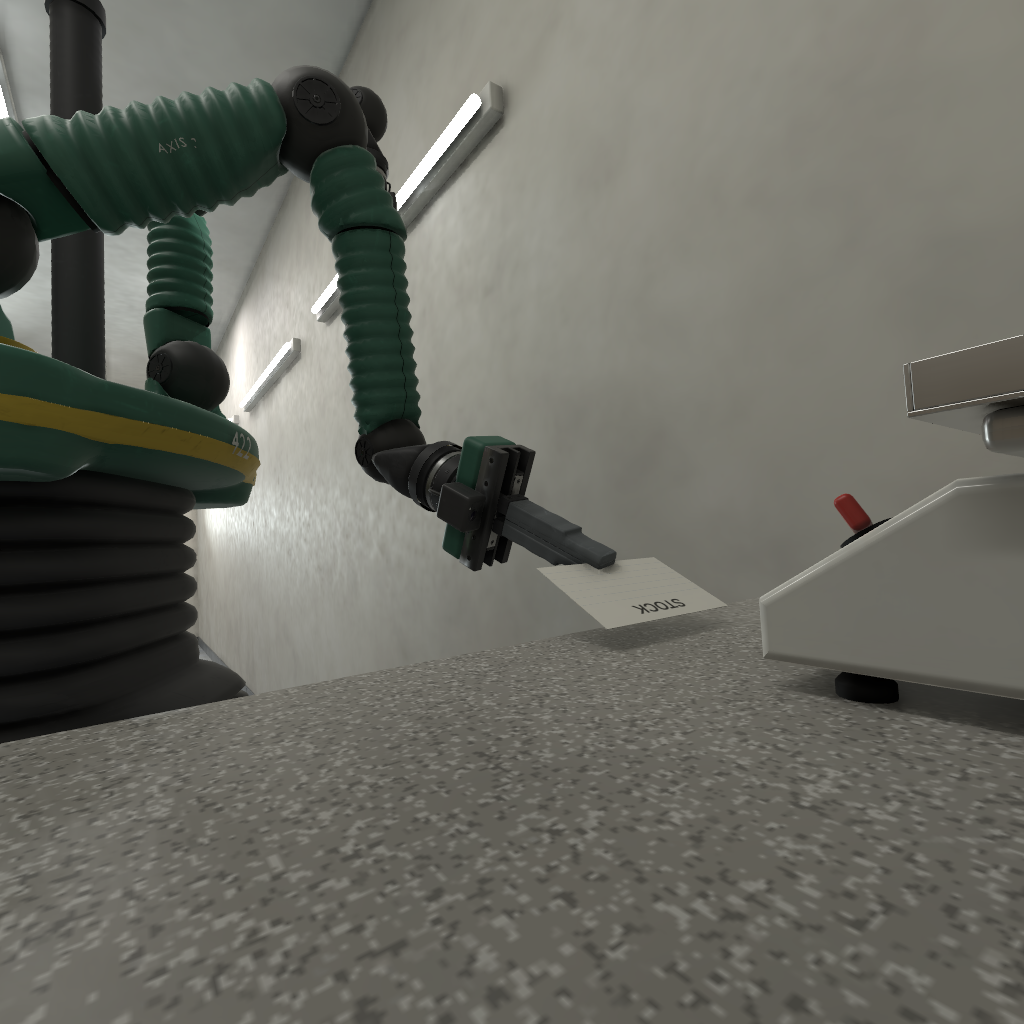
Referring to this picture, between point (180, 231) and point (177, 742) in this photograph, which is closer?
point (177, 742)

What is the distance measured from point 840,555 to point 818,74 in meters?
0.702

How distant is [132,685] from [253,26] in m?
2.191

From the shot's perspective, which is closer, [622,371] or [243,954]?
[243,954]

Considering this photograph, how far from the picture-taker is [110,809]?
156 millimetres

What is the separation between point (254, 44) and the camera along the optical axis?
183.1 cm

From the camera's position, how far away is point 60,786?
0.174m

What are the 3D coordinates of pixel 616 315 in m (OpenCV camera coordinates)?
(0.171, -0.321, 0.882)

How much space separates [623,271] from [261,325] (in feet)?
9.329

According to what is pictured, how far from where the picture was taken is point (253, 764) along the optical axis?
18.4 centimetres

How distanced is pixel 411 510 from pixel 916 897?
4.801ft

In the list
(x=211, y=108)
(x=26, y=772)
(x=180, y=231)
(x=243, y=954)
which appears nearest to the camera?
(x=243, y=954)

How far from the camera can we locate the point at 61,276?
0.606 m

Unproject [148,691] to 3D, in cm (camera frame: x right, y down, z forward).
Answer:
(-38.6, 19.1, 57.3)

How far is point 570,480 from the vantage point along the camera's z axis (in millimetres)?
978

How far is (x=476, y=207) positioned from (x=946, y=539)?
50.13 inches

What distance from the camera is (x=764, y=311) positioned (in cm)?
68.0

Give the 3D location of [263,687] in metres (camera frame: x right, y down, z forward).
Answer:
(-1.467, 1.036, 3.185)

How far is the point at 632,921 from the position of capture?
0.330 feet

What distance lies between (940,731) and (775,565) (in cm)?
52.4

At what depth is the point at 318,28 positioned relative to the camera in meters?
1.786

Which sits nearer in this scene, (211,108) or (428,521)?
(211,108)

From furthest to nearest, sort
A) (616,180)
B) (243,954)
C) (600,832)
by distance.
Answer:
(616,180), (600,832), (243,954)
